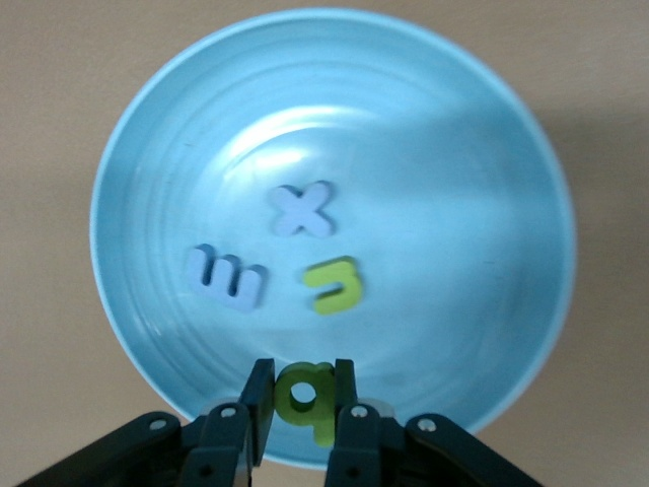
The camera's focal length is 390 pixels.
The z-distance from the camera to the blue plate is 0.17 m.
